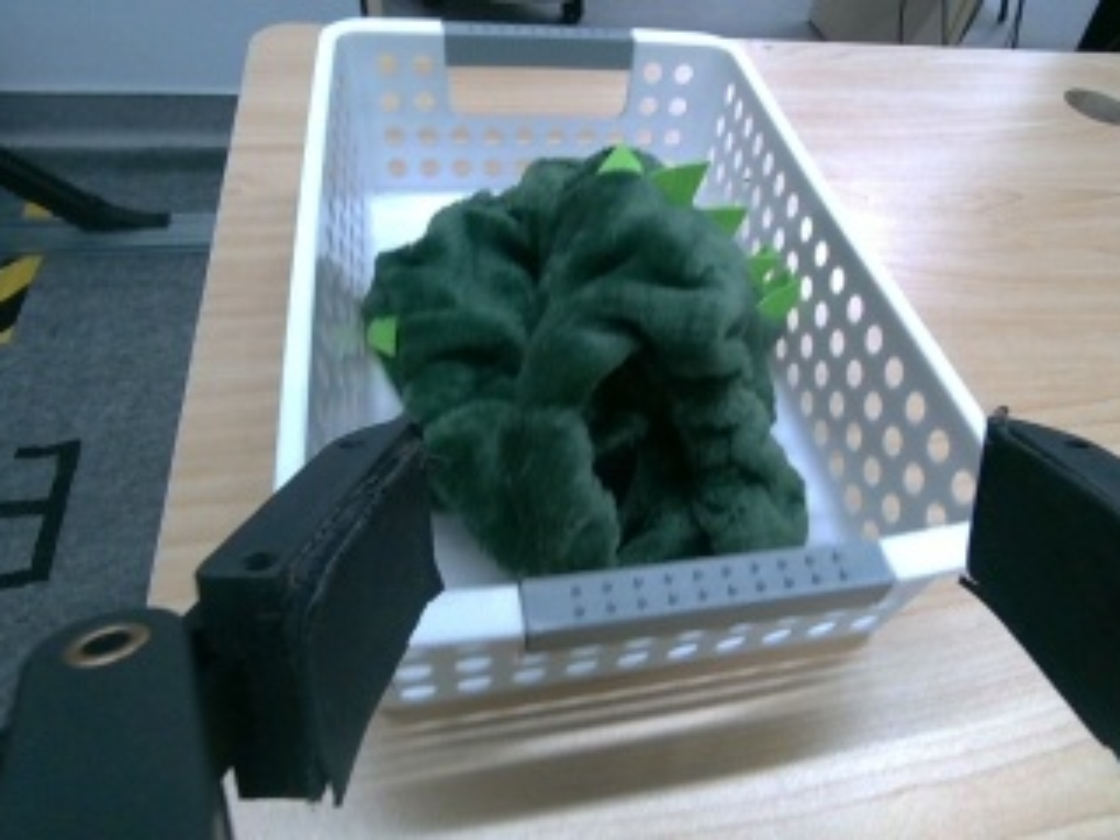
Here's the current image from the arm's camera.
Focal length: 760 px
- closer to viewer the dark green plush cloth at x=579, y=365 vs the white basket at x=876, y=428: dark green plush cloth
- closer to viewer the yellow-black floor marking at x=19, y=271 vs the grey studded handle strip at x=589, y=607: grey studded handle strip
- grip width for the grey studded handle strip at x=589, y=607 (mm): 13
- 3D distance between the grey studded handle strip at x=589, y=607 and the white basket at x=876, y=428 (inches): 5
